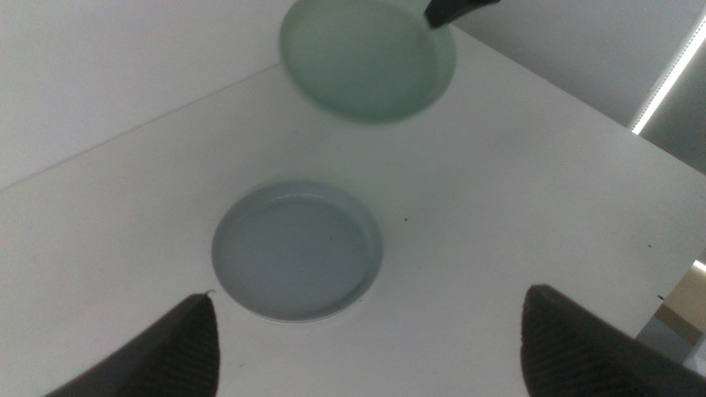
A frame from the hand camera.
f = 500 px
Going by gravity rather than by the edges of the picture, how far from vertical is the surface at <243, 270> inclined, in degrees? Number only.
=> 87
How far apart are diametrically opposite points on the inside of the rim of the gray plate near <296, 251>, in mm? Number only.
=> 169
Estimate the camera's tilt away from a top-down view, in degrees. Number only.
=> 39
